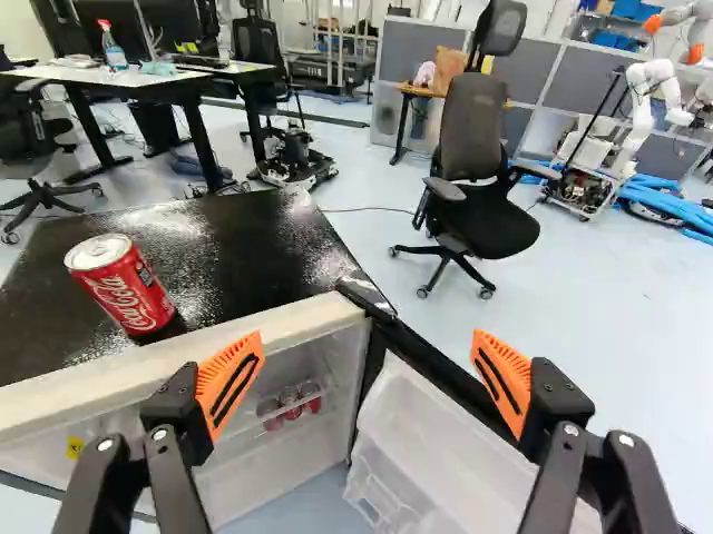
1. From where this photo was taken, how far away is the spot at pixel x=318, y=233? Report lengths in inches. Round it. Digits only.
19
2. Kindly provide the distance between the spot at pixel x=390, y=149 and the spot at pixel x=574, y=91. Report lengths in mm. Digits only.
1921
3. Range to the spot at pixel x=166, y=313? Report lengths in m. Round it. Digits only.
0.31
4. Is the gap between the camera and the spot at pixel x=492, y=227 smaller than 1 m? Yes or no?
No.
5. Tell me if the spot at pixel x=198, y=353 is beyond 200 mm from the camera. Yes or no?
Yes.
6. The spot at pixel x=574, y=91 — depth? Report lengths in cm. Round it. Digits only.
255
